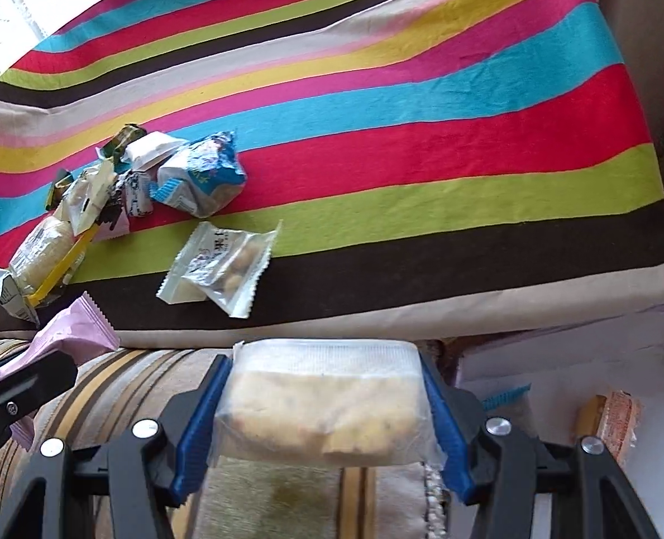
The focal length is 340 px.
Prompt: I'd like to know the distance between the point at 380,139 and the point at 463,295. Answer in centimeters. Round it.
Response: Around 14cm

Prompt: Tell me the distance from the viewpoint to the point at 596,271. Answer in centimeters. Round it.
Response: Around 17cm

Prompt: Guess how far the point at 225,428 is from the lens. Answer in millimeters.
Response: Around 88mm

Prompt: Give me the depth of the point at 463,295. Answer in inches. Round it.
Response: Around 7in

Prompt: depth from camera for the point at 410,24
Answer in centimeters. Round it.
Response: Around 30cm

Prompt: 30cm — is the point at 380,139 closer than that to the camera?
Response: Yes

